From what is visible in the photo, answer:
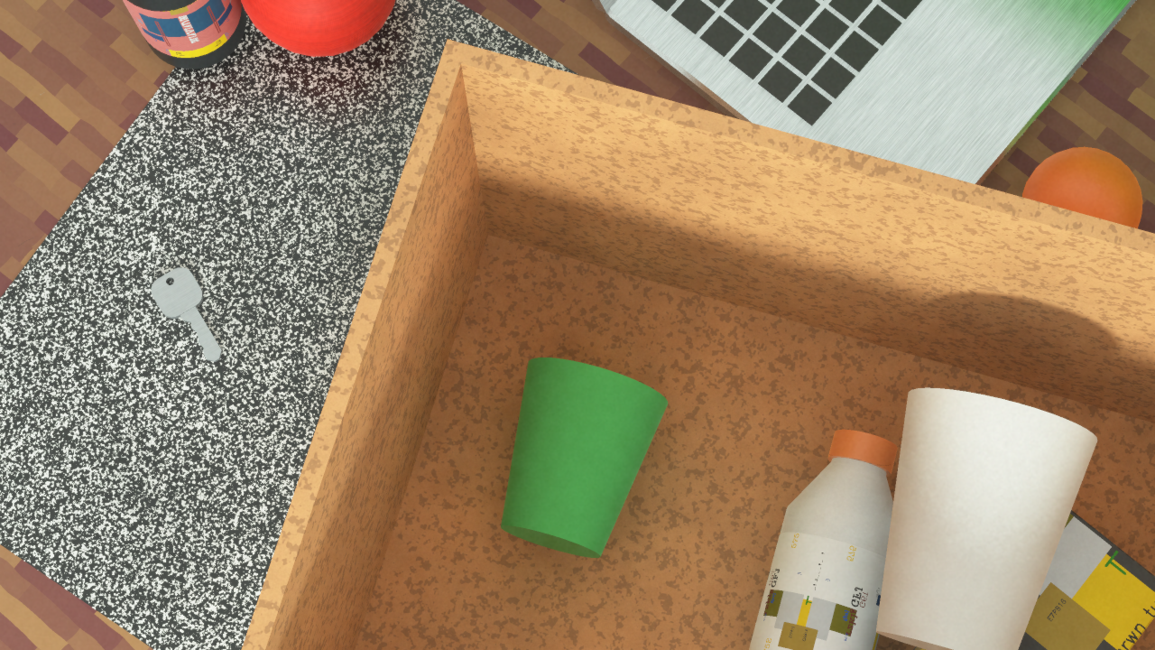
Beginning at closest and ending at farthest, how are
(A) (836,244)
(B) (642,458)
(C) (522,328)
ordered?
(A) (836,244) < (B) (642,458) < (C) (522,328)

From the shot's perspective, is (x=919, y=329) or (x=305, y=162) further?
(x=305, y=162)

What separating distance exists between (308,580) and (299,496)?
0.152ft

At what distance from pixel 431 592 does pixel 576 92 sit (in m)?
0.281

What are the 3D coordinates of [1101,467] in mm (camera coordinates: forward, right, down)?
(866, 252, 68)

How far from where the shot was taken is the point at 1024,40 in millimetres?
912

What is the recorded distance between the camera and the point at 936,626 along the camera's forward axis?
0.718 metres

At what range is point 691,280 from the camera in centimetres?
86.8

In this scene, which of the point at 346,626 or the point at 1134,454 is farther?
the point at 1134,454

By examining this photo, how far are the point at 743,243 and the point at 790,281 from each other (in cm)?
4.4

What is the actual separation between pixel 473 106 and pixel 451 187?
0.038 m

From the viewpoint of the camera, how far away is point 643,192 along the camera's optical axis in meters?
0.766

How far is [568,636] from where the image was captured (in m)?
0.845

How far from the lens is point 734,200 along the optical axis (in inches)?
29.25

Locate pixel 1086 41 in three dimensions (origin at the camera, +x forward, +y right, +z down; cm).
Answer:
(91.2, 25.8, -14.4)

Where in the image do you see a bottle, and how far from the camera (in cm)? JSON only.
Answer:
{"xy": [832, 553], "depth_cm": 80.1}

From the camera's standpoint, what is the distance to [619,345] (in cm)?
88.1

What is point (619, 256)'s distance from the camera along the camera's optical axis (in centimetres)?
86.6
